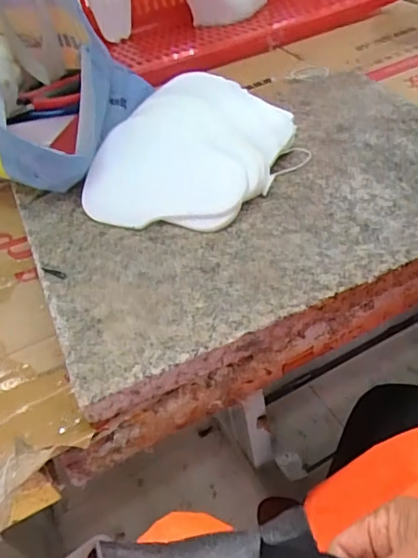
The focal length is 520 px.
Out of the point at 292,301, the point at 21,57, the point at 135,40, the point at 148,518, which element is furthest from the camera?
the point at 148,518

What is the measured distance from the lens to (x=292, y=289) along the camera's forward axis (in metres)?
0.36

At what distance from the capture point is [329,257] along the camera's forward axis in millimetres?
377

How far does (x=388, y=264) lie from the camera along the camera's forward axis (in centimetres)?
36.4

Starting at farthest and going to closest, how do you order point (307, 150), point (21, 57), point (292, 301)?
point (21, 57)
point (307, 150)
point (292, 301)

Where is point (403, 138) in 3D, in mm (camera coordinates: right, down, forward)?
(179, -128, 477)

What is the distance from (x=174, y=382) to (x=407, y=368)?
0.96 meters

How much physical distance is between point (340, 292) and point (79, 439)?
19.6 centimetres

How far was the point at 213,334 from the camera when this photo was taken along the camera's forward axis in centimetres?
34.0

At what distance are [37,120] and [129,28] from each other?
16.13 inches

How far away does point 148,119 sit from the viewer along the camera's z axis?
1.571ft

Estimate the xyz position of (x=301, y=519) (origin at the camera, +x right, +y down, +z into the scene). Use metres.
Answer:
(0.054, 0.142, 0.298)

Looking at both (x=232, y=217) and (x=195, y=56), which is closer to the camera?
(x=232, y=217)

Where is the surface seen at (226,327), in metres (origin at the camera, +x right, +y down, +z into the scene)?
(0.012, 0.032, 0.344)

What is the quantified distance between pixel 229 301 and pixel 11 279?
7.82 inches

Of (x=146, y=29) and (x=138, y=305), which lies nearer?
(x=138, y=305)

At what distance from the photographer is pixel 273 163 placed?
463 mm

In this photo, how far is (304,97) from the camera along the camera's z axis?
0.58 meters

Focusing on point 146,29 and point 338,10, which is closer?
point 338,10

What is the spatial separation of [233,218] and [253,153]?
0.218 feet

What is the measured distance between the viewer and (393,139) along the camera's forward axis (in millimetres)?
481

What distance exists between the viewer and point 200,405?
361 millimetres

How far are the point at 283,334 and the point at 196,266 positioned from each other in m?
0.09
